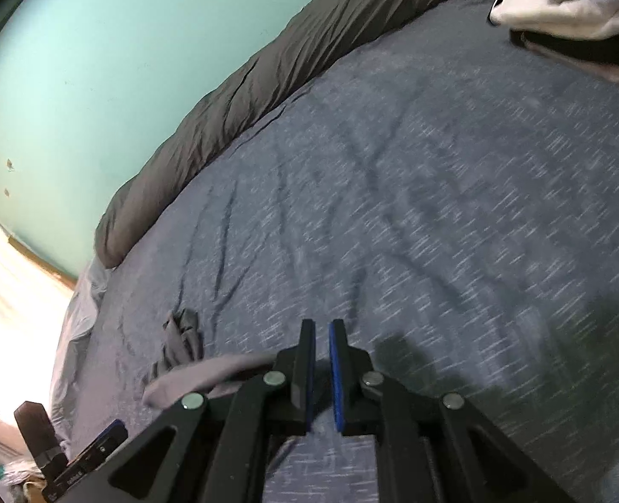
Q1. Next: depth of pixel (277, 118) minus depth of pixel (184, 355).
A) 18.7 centimetres
B) 37.8 centimetres
A1. B) 37.8 centimetres

Q2. Would pixel (451, 391) be farther from the viewpoint than pixel (263, 205)?
A) Yes
B) No
A2. B) No

Q3. distance camera pixel (376, 322)
A) 31.3 centimetres
B) 15.8 centimetres
A3. B) 15.8 centimetres

Q4. Of pixel (304, 45) and pixel (530, 371), which is a longer way from the camera?
A) pixel (530, 371)
B) pixel (304, 45)
A4. B) pixel (304, 45)

Q5. Now find how far pixel (184, 355) is from pixel (277, 118).
A) 177.4 centimetres
B) 103.1 centimetres
C) 59.9 centimetres
D) 305.4 centimetres
A5. C) 59.9 centimetres

